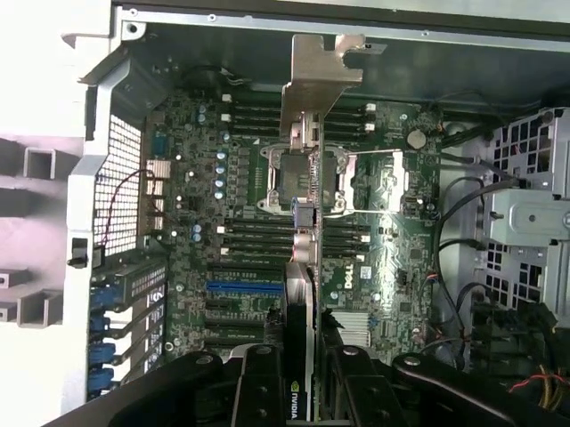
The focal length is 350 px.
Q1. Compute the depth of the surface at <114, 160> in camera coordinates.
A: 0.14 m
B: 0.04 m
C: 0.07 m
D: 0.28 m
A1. D

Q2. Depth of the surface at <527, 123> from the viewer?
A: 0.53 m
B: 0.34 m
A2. B

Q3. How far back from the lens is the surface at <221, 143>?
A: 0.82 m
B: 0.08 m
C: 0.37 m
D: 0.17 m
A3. C

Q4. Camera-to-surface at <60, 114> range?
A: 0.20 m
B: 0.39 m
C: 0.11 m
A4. B

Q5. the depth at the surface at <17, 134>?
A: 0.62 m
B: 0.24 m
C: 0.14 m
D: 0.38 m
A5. D

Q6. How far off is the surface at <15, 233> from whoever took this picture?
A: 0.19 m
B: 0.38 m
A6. B

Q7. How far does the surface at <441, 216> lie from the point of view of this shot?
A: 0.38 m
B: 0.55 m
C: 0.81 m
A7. A

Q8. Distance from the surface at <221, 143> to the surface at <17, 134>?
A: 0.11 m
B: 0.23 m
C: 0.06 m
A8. B

